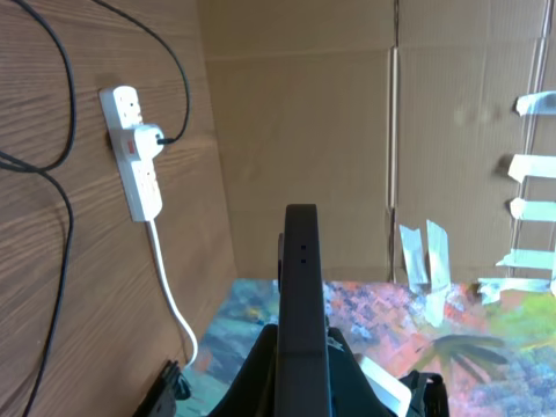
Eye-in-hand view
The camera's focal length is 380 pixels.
- the point at (447, 253) camera depth: 964 mm
- range to the point at (320, 351): 69 mm
- which nearer the point at (241, 295) vs the point at (145, 388): The point at (145, 388)
- the point at (379, 348) behind the point at (146, 352) (depth): 469 mm
- direct distance the point at (526, 30)–the point at (379, 348): 908 mm
